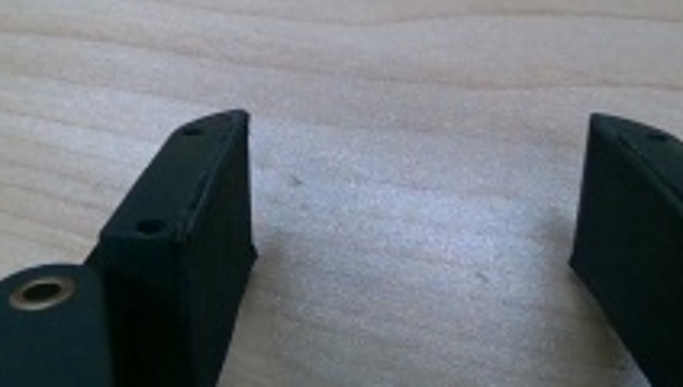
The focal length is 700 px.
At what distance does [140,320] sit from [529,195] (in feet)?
0.227

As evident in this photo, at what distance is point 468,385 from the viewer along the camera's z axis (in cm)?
10.4

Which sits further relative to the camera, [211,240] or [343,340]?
[343,340]

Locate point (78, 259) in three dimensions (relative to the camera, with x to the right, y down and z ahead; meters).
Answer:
(-0.042, 0.010, 0.114)

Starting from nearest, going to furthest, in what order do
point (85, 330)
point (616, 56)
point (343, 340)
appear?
point (85, 330)
point (343, 340)
point (616, 56)

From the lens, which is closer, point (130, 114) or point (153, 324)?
point (153, 324)

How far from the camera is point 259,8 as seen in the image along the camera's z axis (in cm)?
13.5

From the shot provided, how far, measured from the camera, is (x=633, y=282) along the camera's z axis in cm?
8.1

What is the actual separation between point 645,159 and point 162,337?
0.056m

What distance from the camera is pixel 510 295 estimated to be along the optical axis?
0.109m

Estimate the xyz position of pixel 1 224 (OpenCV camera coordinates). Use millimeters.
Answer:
(-56, 5, 118)

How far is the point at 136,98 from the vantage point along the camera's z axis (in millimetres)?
127

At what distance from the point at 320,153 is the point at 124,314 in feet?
0.186

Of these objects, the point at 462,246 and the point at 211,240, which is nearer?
the point at 211,240

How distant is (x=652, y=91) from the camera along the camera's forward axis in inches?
4.86

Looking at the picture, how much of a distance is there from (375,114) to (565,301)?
44mm

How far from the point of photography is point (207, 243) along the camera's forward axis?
0.250 feet

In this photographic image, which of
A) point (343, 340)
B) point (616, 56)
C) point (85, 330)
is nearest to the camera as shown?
point (85, 330)

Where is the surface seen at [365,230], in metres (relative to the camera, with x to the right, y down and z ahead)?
(0.004, 0.006, 0.114)

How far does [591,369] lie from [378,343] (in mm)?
31

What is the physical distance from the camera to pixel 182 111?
12.6cm

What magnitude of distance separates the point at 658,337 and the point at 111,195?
86mm

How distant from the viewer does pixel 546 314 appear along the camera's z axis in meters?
0.107
